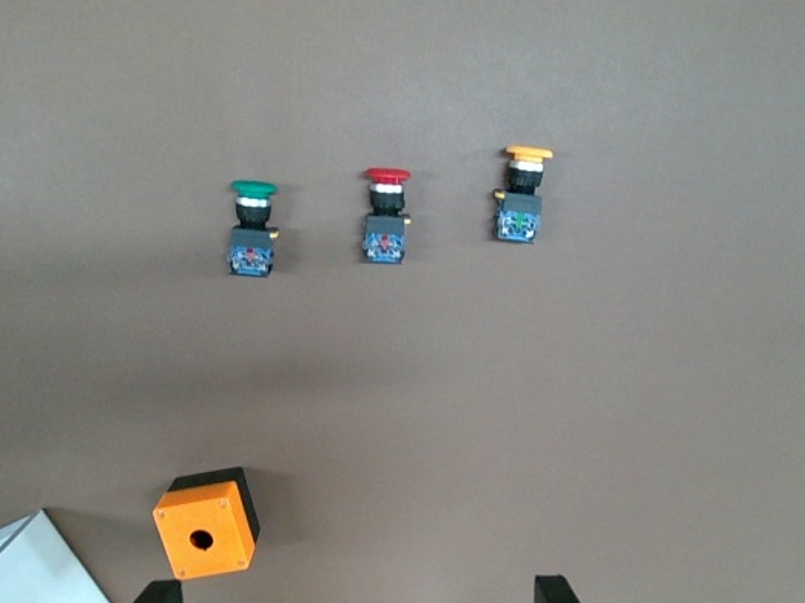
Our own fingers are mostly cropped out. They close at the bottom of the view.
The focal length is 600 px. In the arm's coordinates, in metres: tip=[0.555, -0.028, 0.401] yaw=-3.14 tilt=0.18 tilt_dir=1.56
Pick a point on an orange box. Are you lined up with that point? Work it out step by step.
Orange box: pixel (207, 526)
Where the gripper would land: (382, 308)
Error right in the picture ≈ -0.163 m
Error up in the picture ≈ -0.190 m
Picture right, in the arm's axes = (cos(yaw), sin(yaw)) = (cos(-3.14), sin(-3.14)) = (-1.000, -0.002)
Picture up, in the arm's axes = (-sin(yaw), cos(yaw)) = (0.002, -1.000)
Move = error right × picture right + error up × picture up = -0.163 × (-1.000, -0.002) + (-0.190) × (0.002, -1.000) = (0.163, 0.190) m
New position = tip + move = (0.555, -0.028) + (0.163, 0.190) = (0.718, 0.162) m
Distance to move = √(0.163² + 0.190²) = 0.250 m
Lined up (within 0.02 m)? 0.250 ≥ 0.02, so no
